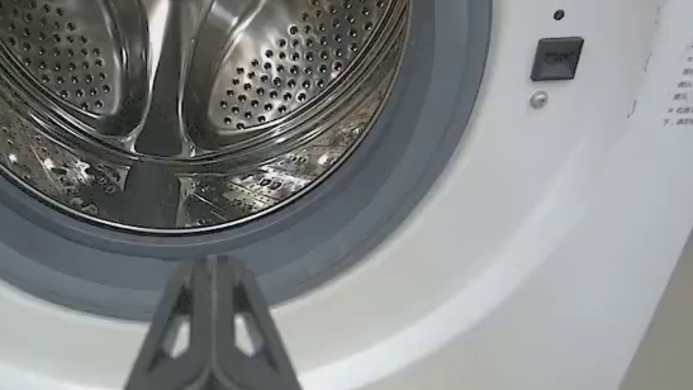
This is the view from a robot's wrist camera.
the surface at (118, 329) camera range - 40.2 cm
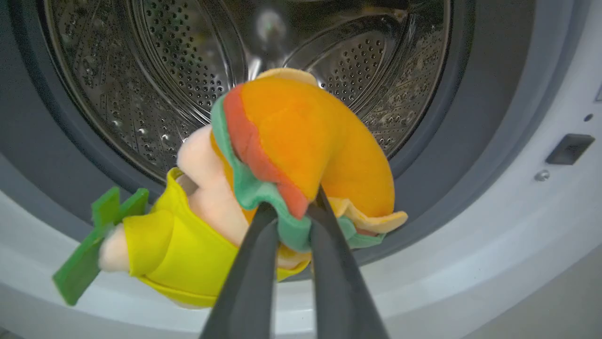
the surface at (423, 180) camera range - 17.8 cm
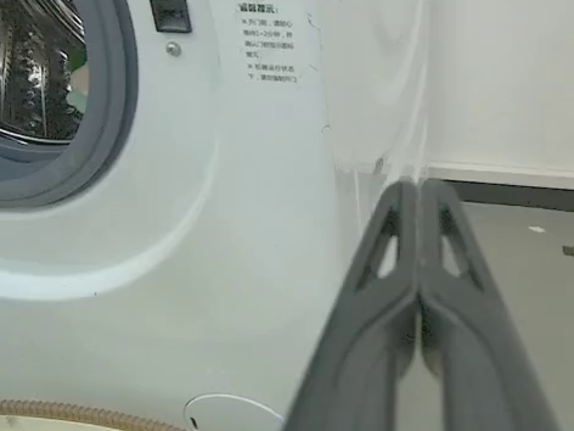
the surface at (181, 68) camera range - 39.9 cm
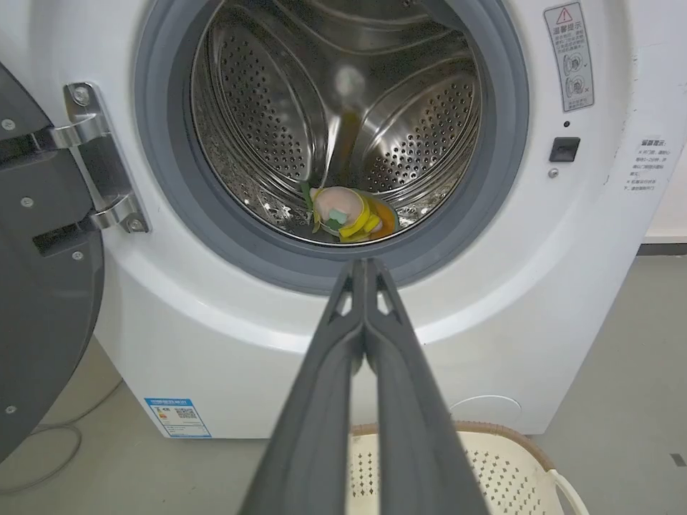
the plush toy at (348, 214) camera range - 55.0 cm
